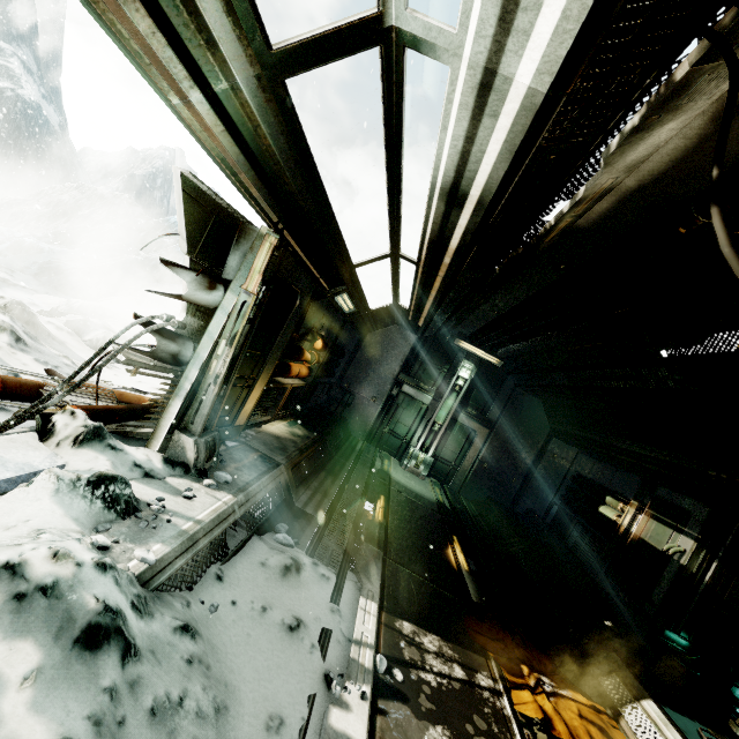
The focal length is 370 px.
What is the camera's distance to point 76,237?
16422 millimetres

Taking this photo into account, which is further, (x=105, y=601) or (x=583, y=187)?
(x=583, y=187)

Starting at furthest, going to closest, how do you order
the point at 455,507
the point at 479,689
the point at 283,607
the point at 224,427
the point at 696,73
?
the point at 455,507 → the point at 224,427 → the point at 479,689 → the point at 283,607 → the point at 696,73

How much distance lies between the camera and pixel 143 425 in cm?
414

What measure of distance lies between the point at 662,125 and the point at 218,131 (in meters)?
2.80

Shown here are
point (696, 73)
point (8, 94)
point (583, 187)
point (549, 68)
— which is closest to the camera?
point (549, 68)

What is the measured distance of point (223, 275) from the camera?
13.2ft

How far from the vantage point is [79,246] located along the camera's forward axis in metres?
15.7

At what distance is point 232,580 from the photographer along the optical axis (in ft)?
10.8

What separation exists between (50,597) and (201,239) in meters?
3.19

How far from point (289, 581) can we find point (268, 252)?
10.8 ft

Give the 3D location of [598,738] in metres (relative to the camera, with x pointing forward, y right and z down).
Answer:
(3.77, 2.34, 3.77)

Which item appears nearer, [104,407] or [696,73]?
[696,73]

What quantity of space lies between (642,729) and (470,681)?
223 centimetres

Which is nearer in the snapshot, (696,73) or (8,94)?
(696,73)

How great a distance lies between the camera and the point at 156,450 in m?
3.88

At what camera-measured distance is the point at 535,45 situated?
172cm

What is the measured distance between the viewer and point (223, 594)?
308 cm

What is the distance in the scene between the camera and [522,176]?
8.95ft

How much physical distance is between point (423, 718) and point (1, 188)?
158 feet

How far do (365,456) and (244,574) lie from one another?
7258mm

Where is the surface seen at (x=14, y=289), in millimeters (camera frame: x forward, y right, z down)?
(11273, -10833, -2448)

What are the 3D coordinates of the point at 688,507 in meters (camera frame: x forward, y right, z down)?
(7.35, 6.35, 2.74)
